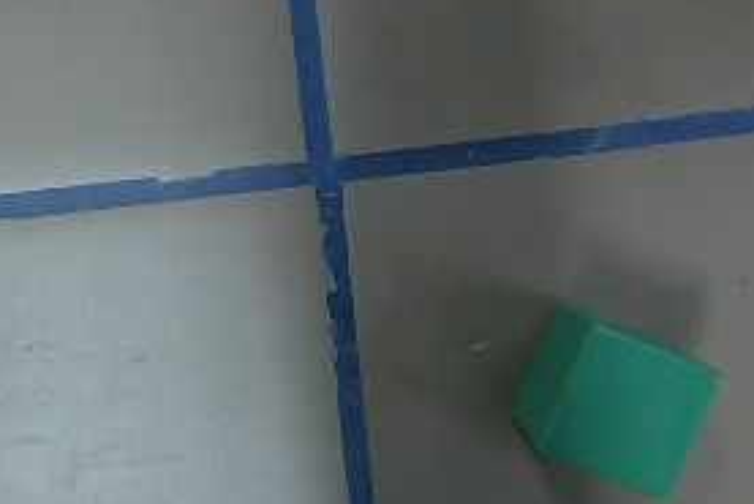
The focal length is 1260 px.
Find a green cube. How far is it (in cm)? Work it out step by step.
Location: (616, 404)
Edge pixels: (529, 366), (694, 437)
Span in the image = √((694 - 529)² + (437 - 366)²) = 180 px
Actual span ≈ 6.3 cm
Depth = focal length × actual span / span in the image = 1260 × 6.3 / 180 = 44.1 cm
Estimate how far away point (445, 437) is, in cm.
49.2
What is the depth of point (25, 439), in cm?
49.5
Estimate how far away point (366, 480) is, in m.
0.494
